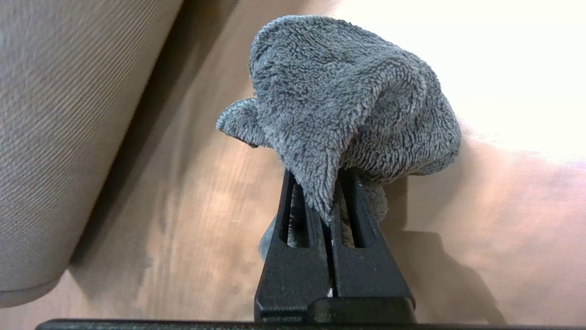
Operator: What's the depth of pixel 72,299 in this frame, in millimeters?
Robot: The depth is 436 mm.
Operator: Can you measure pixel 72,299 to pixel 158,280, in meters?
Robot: They're about 0.232 m apart.
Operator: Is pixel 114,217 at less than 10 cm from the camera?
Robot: nope
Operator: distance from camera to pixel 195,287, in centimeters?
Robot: I'd estimate 28.6 cm.
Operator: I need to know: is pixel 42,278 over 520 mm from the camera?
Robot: nope
